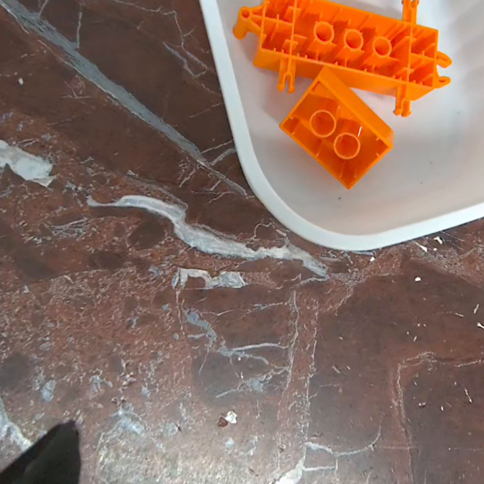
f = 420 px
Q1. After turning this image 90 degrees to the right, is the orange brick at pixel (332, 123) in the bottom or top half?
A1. Bottom.

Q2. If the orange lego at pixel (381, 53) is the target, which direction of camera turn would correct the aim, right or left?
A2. Right.

